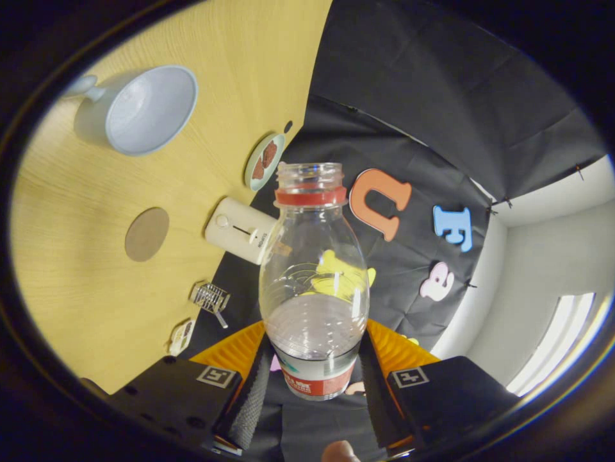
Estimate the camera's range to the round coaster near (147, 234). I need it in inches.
About 10.5 in.
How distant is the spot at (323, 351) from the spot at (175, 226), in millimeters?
Roughly 381 mm.
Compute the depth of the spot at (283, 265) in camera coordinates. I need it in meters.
The camera is 0.092 m from the spot at (283, 265).
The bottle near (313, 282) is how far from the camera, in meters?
Depth: 0.088 m.
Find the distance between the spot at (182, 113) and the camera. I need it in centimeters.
Approximately 11.2 cm.
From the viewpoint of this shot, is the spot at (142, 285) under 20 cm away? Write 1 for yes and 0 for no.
0
